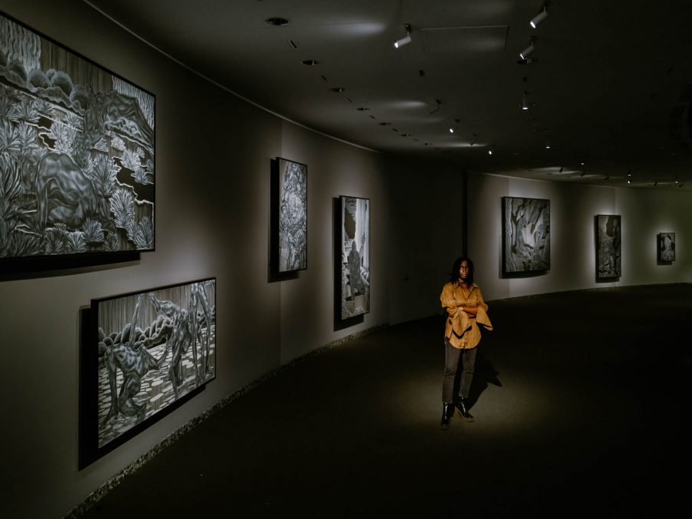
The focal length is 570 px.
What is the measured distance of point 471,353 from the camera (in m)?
6.46

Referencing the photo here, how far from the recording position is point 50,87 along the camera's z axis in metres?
3.78

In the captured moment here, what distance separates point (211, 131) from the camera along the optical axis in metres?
6.68

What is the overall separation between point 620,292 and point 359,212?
1415cm

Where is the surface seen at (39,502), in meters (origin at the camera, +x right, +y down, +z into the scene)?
(-2.07, 1.64, 3.91)

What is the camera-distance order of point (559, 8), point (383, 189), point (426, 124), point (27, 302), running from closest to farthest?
point (27, 302) → point (559, 8) → point (426, 124) → point (383, 189)

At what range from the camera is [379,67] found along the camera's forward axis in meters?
6.26

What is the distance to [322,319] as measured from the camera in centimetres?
1048

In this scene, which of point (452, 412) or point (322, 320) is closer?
point (452, 412)

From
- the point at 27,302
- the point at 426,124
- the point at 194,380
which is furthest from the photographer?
the point at 426,124

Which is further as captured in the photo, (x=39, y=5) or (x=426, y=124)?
(x=426, y=124)

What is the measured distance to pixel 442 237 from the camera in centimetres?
1598

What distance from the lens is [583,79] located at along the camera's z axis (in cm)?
686

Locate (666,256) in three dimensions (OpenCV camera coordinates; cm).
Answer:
(1383, -11, 2404)

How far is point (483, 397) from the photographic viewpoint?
24.5 feet

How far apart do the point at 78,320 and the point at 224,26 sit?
277 cm

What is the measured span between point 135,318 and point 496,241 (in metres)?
15.0

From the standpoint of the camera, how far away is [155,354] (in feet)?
17.2

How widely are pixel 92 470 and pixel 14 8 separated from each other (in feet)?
11.0

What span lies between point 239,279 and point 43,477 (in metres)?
3.77

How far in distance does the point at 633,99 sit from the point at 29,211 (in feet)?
25.3

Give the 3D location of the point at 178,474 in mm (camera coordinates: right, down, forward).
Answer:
(-1475, 1902, 5076)

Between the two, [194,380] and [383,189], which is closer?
[194,380]
